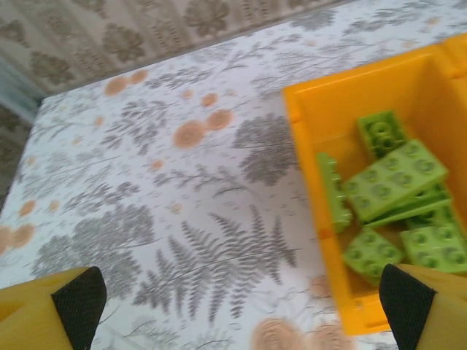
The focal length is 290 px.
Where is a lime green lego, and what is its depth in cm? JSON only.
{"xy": [341, 214], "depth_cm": 21.5}
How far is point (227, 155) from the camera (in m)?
0.314
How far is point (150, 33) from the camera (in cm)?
43.2
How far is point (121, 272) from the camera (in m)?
0.286
